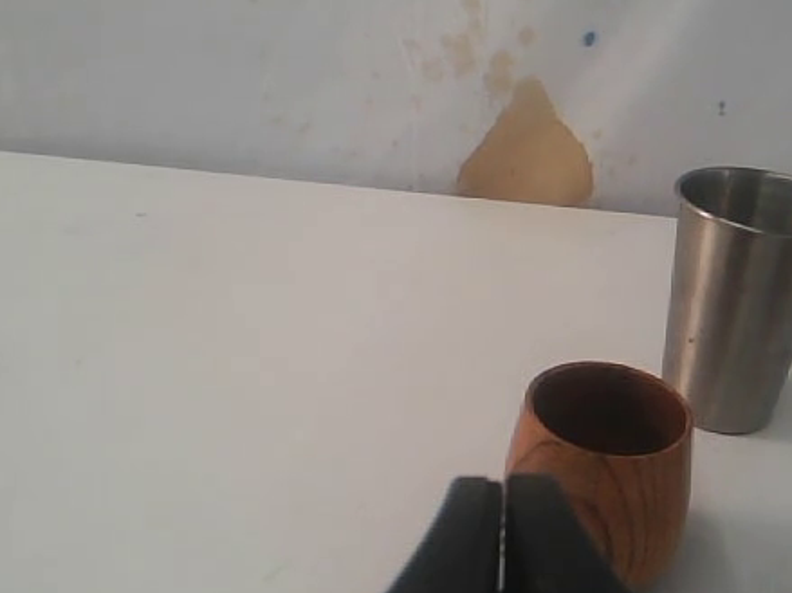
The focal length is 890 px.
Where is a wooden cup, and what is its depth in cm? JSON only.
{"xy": [605, 467], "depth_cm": 31.8}
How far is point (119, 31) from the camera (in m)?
0.70
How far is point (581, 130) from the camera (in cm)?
73.7
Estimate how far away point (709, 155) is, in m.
0.75
